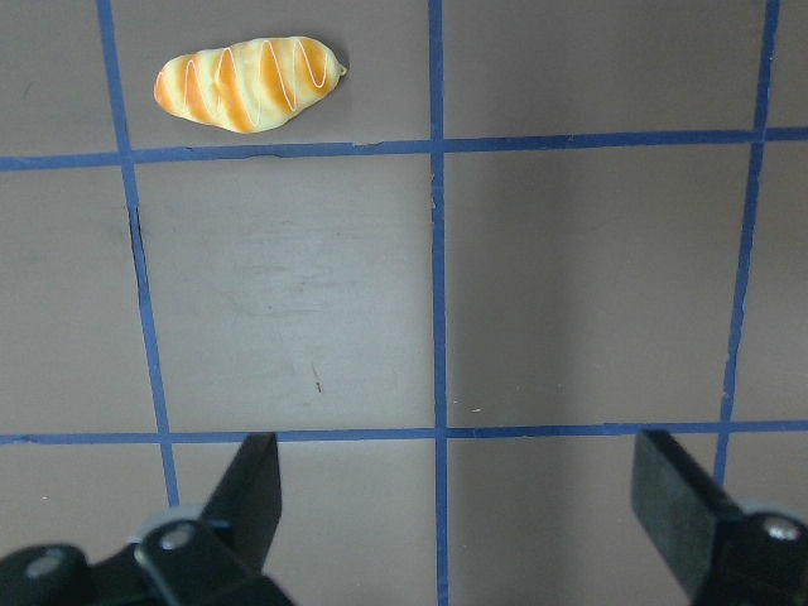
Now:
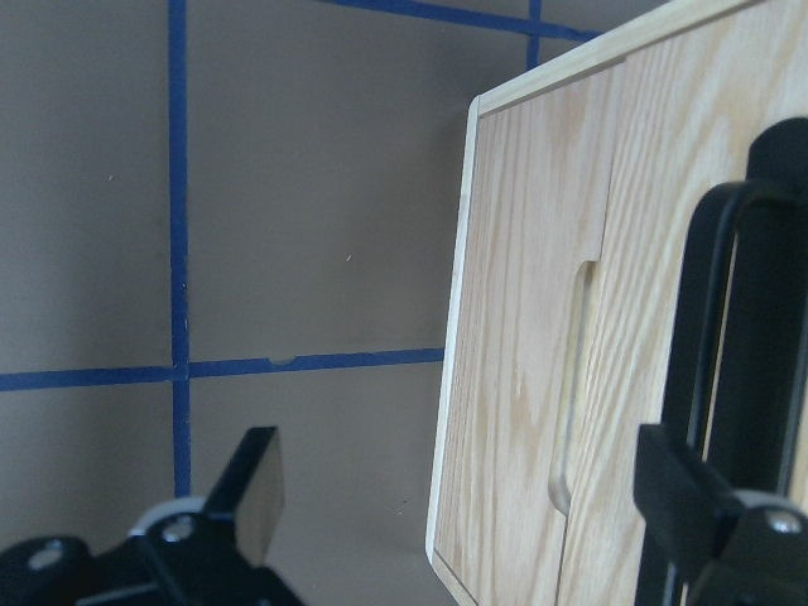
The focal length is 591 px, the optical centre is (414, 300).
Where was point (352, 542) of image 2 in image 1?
out of view
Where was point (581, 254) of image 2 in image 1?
out of view
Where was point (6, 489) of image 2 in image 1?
[624, 224]
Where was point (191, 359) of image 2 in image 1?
[767, 125]
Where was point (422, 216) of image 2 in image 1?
out of view
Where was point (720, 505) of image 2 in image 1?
on the gripper
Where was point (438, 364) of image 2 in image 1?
out of view
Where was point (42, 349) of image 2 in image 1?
[660, 113]
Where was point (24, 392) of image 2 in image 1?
[644, 148]
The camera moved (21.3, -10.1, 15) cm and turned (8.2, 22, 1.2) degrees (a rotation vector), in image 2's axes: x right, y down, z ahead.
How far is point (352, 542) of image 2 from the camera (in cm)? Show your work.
Same point in image 1: out of view, so can't triangulate
Depth by eye ≈ 41.9 cm
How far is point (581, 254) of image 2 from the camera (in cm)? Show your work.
Same point in image 1: out of view, so can't triangulate
Depth by eye ≈ 28.3 cm
